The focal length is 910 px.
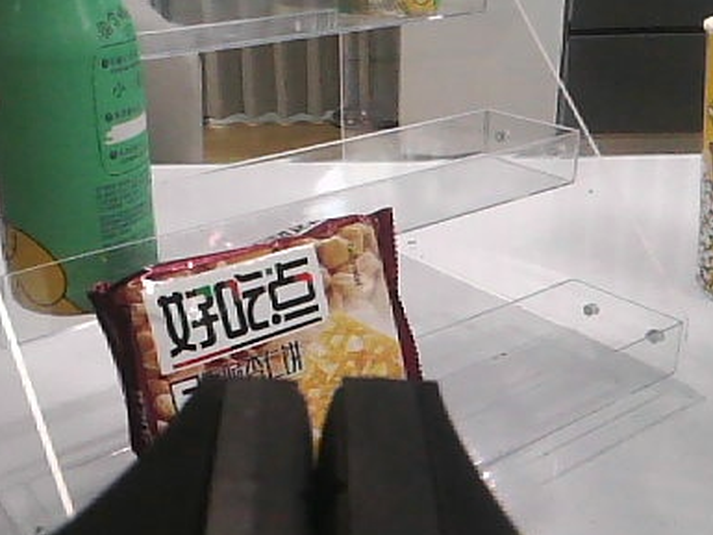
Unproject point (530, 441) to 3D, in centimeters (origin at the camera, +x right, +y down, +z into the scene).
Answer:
(8.8, 8.8, 46.8)

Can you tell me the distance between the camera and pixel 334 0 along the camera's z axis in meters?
0.522

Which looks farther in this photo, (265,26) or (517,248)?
(517,248)

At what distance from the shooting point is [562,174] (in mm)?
539

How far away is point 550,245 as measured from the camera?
714mm

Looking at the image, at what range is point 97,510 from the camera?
84mm

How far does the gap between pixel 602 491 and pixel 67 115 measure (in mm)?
290

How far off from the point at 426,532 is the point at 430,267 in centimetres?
59.8

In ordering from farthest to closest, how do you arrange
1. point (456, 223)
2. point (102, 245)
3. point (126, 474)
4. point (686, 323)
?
point (456, 223)
point (686, 323)
point (102, 245)
point (126, 474)

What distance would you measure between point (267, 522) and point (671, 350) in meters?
0.504

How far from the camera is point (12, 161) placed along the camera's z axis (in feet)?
1.167

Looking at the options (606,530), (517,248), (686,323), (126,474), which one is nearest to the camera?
(126,474)

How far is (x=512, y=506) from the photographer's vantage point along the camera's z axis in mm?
421

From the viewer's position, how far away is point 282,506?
0.088 metres

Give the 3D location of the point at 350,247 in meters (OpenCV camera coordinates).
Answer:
(-0.002, -0.009, 0.400)

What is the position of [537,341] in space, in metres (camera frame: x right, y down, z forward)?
(0.112, 0.046, 0.569)

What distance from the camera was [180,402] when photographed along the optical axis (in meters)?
0.351

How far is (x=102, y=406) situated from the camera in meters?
0.503

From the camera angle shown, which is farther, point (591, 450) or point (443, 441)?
point (591, 450)

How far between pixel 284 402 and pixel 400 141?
0.431 metres

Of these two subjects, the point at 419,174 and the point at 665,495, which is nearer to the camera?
the point at 665,495

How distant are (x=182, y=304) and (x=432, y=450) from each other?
0.869ft

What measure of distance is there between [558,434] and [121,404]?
0.776ft
